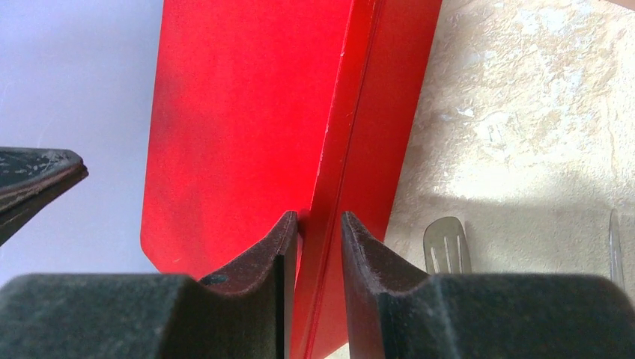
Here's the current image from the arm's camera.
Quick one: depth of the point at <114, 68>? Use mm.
388
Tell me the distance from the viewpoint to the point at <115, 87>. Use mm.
389
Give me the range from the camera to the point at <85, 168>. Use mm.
187
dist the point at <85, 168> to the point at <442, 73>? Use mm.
212
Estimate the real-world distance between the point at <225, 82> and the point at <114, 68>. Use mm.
285
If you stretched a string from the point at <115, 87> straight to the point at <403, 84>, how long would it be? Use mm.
372
